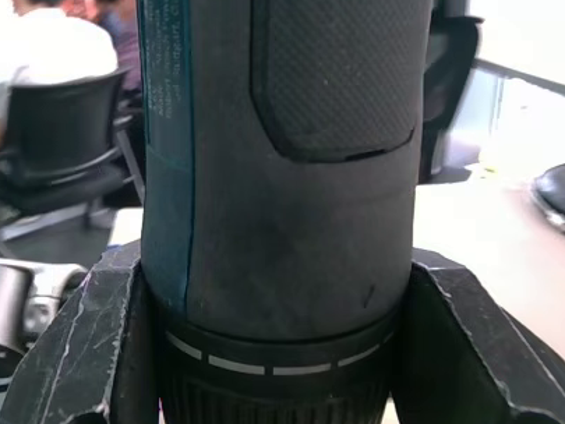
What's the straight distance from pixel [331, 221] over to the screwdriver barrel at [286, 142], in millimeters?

Approximately 11 millimeters.

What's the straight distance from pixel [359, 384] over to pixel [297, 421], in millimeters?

Approximately 10 millimeters.

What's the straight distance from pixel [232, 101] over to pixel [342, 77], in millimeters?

Approximately 12 millimeters.

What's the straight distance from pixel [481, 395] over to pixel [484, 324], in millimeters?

Approximately 9 millimeters.

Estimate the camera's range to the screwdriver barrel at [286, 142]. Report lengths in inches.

Roughly 2.4 inches from the viewpoint.

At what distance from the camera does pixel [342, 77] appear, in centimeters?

6.1 centimeters or so.

